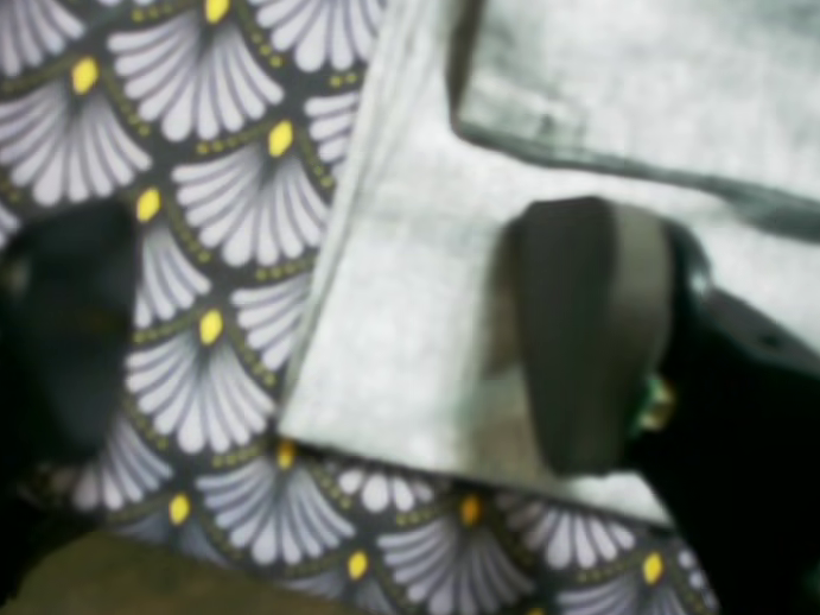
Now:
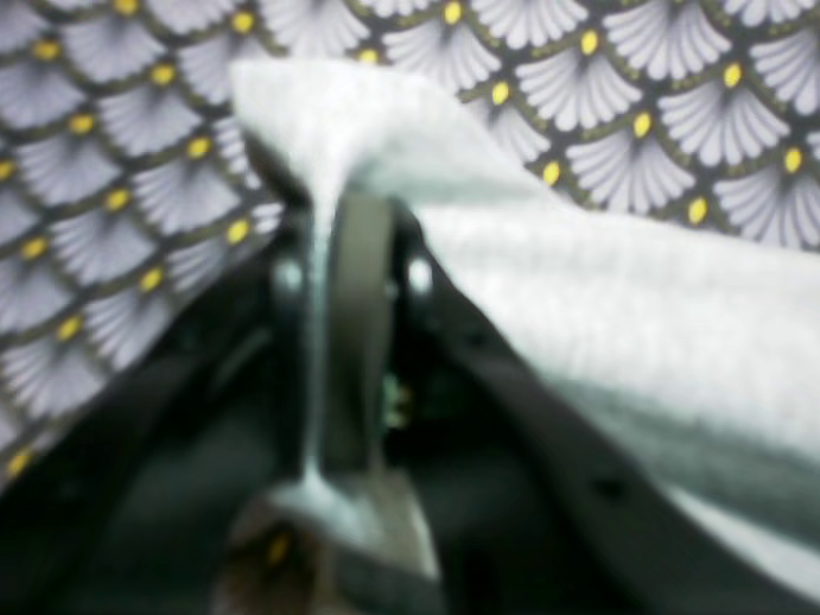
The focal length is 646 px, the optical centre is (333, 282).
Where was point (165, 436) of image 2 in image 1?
on the gripper
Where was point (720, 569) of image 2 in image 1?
on the gripper
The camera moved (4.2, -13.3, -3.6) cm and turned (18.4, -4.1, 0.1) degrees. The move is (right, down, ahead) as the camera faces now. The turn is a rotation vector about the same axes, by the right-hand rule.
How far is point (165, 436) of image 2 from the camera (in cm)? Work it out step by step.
Same point in image 1: it moves with the camera, so can't triangulate
Depth ≈ 7.0 cm
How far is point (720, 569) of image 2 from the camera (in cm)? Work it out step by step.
Same point in image 1: it moves with the camera, so can't triangulate
Depth ≈ 5.5 cm
